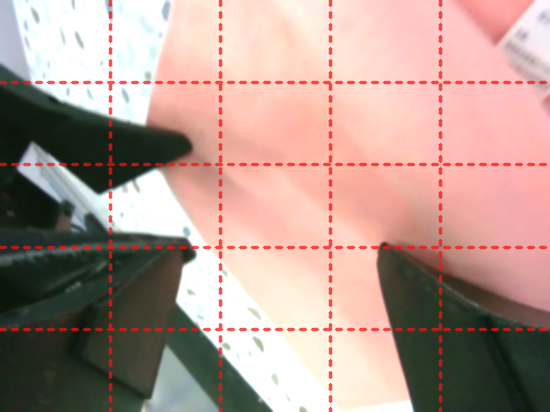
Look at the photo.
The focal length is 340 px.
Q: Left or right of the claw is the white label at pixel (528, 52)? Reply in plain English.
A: Compared with the jaws, the white label at pixel (528, 52) is off to the right.
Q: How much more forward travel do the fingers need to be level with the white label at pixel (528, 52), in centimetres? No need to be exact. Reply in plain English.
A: Along the tool axis, the white label at pixel (528, 52) sits beyond the tool tip by 3 cm.
